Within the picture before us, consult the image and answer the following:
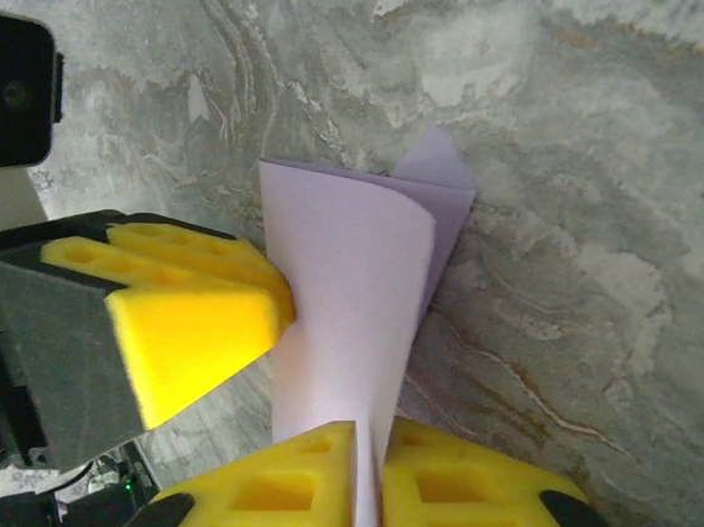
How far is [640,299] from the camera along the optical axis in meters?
0.065

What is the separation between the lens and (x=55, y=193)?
65.5 cm

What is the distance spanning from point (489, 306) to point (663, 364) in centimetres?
2.9

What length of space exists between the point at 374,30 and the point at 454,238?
0.046 m

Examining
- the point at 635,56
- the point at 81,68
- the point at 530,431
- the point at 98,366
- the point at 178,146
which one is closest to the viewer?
the point at 635,56

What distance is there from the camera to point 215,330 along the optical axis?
0.389ft

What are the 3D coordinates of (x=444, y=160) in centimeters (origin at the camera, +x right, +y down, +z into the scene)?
(1.7, -1.9, 8.9)

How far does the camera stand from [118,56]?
269 mm

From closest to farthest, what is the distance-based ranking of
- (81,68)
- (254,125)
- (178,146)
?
(254,125), (178,146), (81,68)

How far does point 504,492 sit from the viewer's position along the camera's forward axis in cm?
6.5

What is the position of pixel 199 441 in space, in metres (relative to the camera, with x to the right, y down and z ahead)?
(-0.086, 0.101, 0.275)

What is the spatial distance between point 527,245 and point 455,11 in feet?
0.136

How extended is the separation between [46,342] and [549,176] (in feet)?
0.383

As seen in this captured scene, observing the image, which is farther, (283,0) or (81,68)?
(81,68)

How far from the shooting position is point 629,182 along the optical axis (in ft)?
0.208

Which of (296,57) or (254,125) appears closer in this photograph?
(296,57)

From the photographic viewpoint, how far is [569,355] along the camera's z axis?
75mm

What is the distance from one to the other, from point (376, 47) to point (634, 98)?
2.12 inches

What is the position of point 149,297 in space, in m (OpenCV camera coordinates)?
(-0.046, 0.008, 0.111)

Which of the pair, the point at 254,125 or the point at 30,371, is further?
the point at 254,125

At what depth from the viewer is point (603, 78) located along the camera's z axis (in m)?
0.063

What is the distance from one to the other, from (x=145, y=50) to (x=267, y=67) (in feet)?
0.411

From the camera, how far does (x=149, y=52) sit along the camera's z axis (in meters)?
0.222
